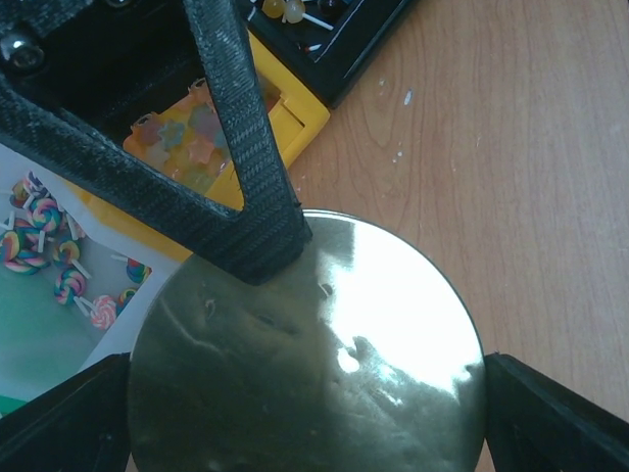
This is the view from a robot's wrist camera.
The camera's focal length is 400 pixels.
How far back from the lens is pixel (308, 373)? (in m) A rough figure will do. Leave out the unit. 0.08
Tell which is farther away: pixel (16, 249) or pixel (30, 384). pixel (16, 249)
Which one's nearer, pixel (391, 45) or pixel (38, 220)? pixel (391, 45)
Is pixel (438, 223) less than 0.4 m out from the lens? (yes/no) Yes
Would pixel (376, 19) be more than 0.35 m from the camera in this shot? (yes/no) No
